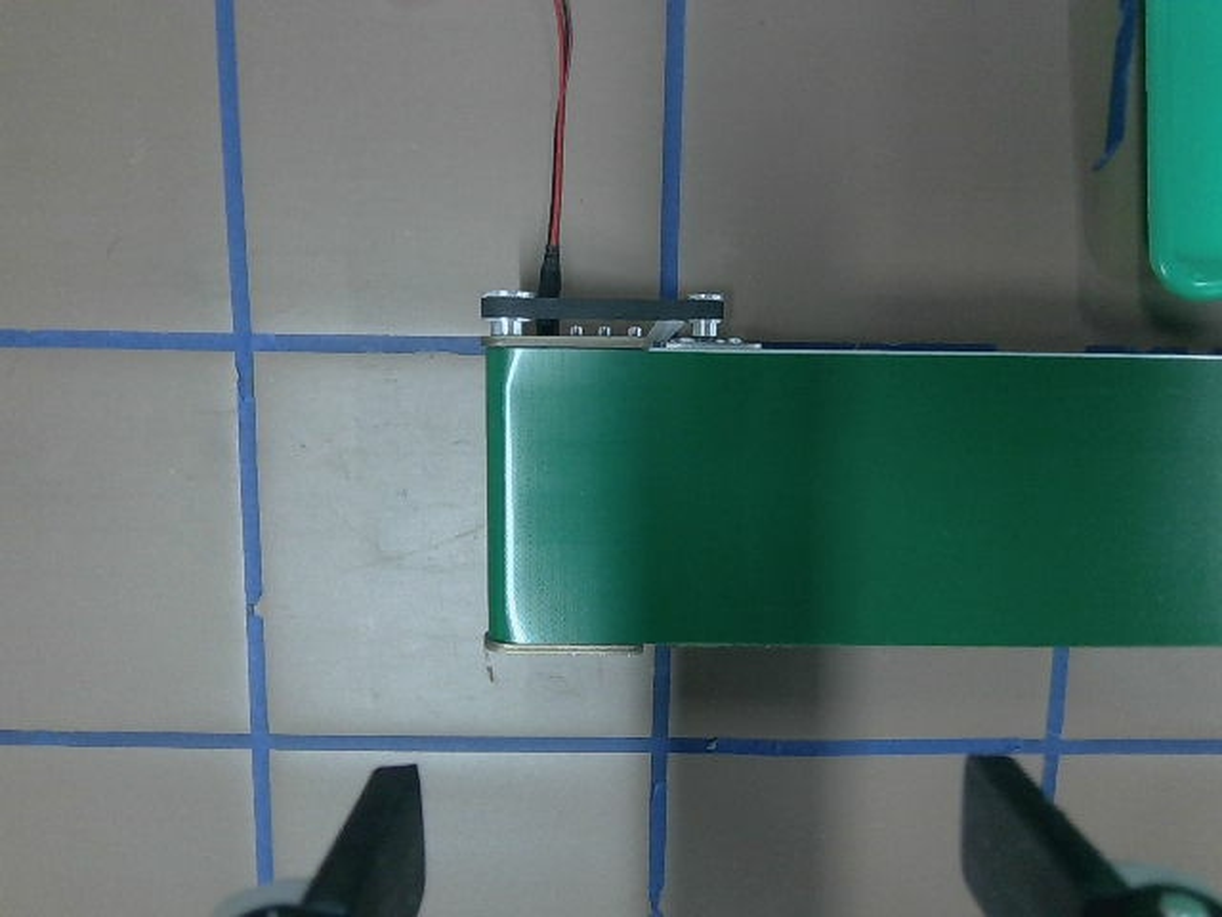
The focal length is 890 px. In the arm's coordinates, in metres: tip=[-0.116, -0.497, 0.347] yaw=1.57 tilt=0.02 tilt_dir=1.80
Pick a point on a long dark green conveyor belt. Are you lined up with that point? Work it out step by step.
Long dark green conveyor belt: at (711, 495)
Spot straight below the gripper: (632, 516)
Gap right in the picture ≈ 0.040 m
Gap up in the picture ≈ 0.010 m
Picture right, in the arm's axes = (cos(yaw), sin(yaw)) = (cos(1.57), sin(1.57)) = (0.001, 1.000)
Picture up, in the arm's axes = (-sin(yaw), cos(yaw)) = (-1.000, 0.001)
Move = gap right * picture right + gap up * picture up = 0.040 * (0.001, 1.000) + 0.010 * (-1.000, 0.001) = (-0.010, 0.040) m
Goal = tip + move = (-0.116, -0.497) + (-0.010, 0.040) = (-0.126, -0.457) m
Distance to move = sqrt((-0.010)^2 + 0.040^2) = 0.041 m
Lined up (within 0.02 m)? 0.041 >= 0.02, so no
